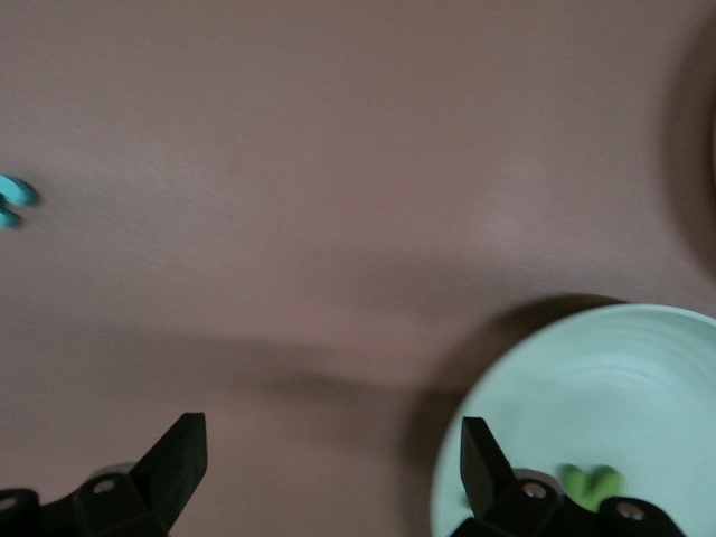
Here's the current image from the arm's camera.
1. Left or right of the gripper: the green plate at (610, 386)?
right
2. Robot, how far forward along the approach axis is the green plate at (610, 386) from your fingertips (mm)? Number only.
68
